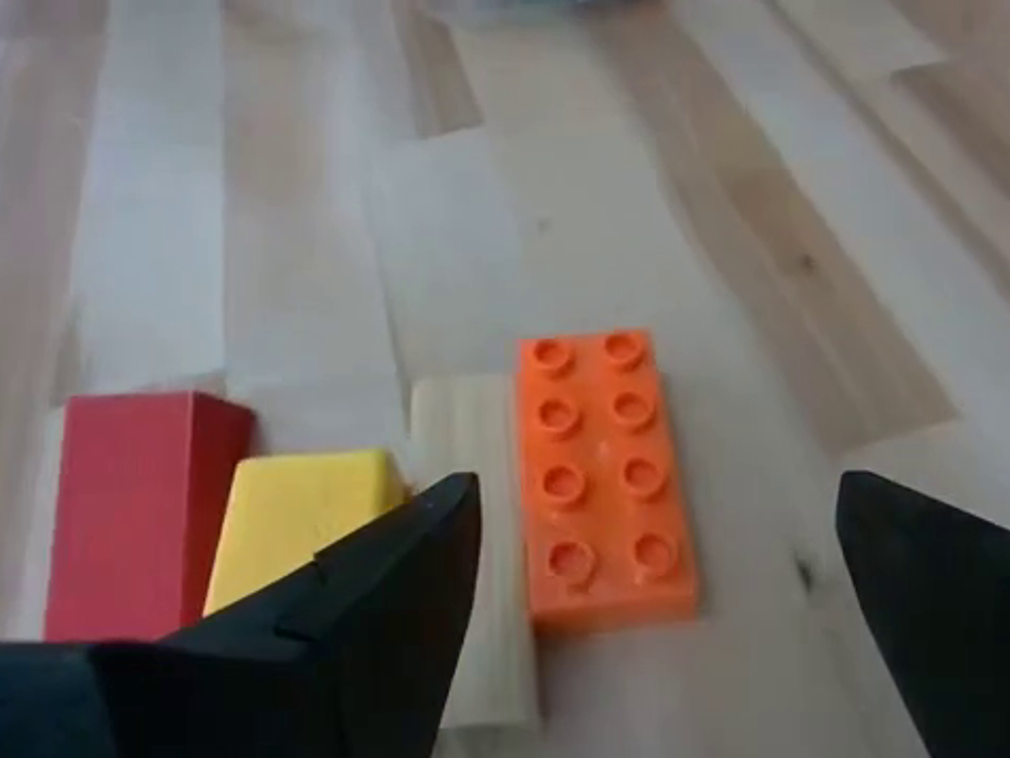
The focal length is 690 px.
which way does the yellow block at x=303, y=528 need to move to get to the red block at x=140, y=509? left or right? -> left
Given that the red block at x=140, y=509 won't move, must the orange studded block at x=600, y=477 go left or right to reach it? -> left
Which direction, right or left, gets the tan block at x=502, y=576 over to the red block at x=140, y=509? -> left
